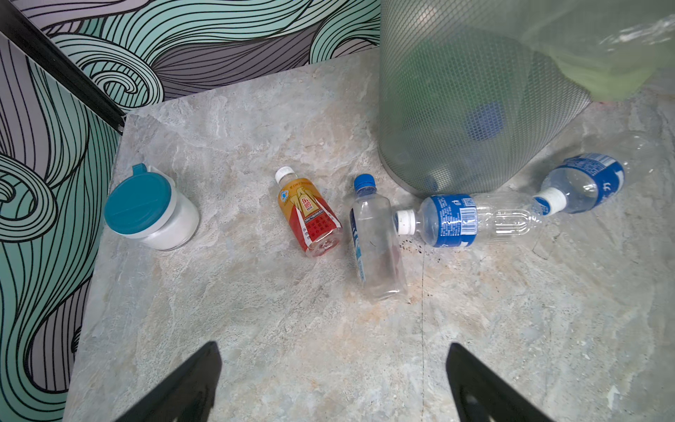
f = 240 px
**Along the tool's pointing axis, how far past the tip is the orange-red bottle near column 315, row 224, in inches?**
approximately 7.9 in

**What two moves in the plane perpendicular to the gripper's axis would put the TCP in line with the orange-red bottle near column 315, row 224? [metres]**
left: 0.019 m, then down: 0.053 m

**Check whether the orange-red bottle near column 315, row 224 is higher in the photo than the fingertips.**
yes

